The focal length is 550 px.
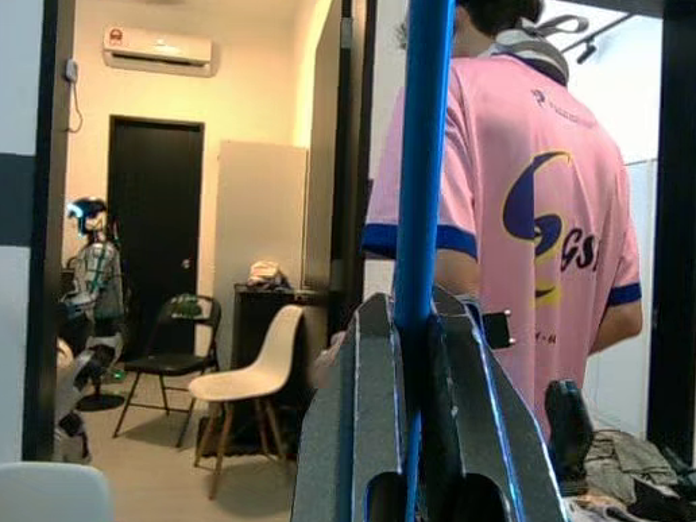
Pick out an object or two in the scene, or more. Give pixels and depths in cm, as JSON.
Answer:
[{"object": "blue bar", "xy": [422, 116], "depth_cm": 8.0}]

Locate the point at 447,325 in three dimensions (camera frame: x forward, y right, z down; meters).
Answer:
(0.086, 0.016, 0.010)

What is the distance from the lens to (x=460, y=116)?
2.589 ft

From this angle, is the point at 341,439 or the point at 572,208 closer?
the point at 341,439

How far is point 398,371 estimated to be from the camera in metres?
0.078

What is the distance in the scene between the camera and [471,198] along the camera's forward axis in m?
0.783

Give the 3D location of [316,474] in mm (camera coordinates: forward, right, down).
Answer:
(68, -4, 26)

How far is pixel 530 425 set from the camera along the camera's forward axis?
0.073 metres

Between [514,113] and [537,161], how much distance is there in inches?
3.13

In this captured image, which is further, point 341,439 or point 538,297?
point 538,297

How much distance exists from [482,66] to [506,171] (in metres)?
0.184

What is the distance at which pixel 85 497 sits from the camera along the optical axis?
3.036ft

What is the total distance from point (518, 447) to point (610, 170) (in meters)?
0.916

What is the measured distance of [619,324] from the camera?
904mm

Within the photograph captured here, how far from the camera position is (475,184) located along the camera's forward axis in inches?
31.04

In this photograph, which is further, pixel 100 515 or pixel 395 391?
pixel 100 515

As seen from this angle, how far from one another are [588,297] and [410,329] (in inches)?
33.62

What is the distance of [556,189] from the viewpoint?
32.19 inches
